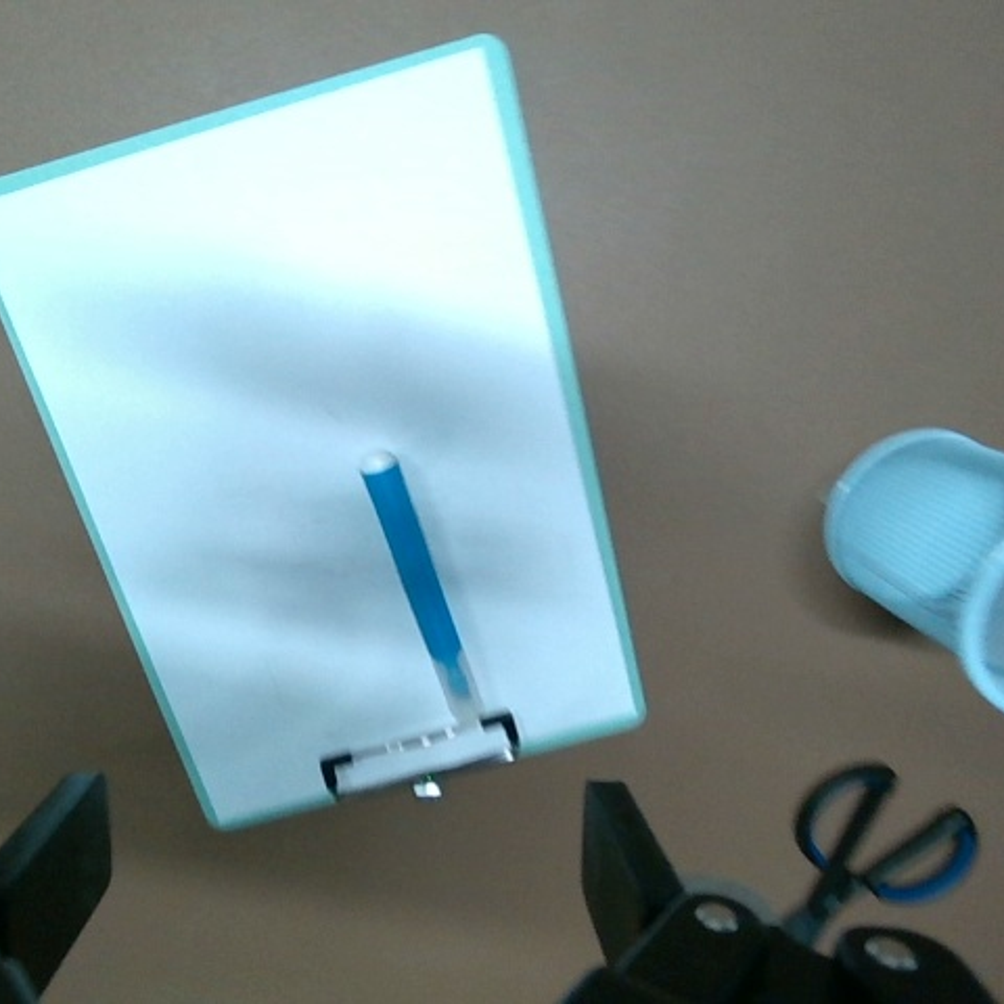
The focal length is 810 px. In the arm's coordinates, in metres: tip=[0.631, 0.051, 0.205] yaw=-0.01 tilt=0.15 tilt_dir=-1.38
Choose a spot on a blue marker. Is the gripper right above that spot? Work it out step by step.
Blue marker: pixel (381, 469)
Going straight down, the gripper lands at: (363, 522)
Gap right in the image: about 0.008 m
Gap up in the image: about 0.026 m
Image right, in the arm's axes = (cos(yaw), sin(yaw)) = (cos(-0.01), sin(-0.01)) = (1.000, -0.010)
Image up, in the arm's axes = (-sin(yaw), cos(yaw)) = (0.010, 1.000)
Move = gap right * image right + gap up * image up = 0.008 * (1.000, -0.010) + 0.026 * (0.010, 1.000) = (0.008, 0.026) m
Goal = tip + move = (0.631, 0.051) + (0.008, 0.026) = (0.639, 0.077) m
Distance to move = sqrt(0.008^2 + 0.026^2) = 0.027 m
Lined up (within 0.02 m)? 0.027 >= 0.02, so no
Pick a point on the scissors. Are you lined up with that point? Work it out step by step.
Scissors: pixel (952, 827)
Going straight down, the gripper lands at: (363, 522)
Gap right in the image: about 0.301 m
Gap up in the image: about -0.170 m
Image right, in the arm's axes = (cos(yaw), sin(yaw)) = (cos(-0.01), sin(-0.01)) = (1.000, -0.010)
Image up, in the arm's axes = (-sin(yaw), cos(yaw)) = (0.010, 1.000)
Move = gap right * image right + gap up * image up = 0.301 * (1.000, -0.010) + (-0.170) * (0.010, 1.000) = (0.299, -0.173) m
Goal = tip + move = (0.631, 0.051) + (0.299, -0.173) = (0.930, -0.122) m
Distance to move = sqrt(0.299^2 + (-0.173)^2) = 0.345 m
Lined up (within 0.02 m)? 0.345 >= 0.02, so no
